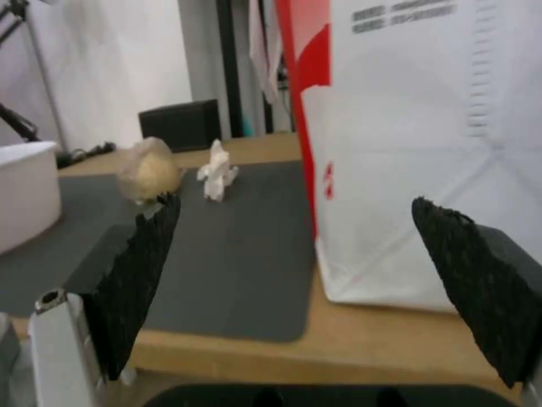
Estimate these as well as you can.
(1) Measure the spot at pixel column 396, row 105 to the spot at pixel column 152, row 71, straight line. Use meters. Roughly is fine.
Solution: Roughly 0.90 meters.
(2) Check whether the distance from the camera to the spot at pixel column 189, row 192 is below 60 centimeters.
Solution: Yes.
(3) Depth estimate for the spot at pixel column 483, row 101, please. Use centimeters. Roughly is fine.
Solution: Roughly 16 centimeters.
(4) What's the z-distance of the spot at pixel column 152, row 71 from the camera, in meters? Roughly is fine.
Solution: Roughly 0.89 meters.
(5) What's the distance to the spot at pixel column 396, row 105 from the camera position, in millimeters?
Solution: Roughly 177 millimeters.
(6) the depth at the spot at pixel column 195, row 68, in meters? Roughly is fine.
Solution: Roughly 0.91 meters.
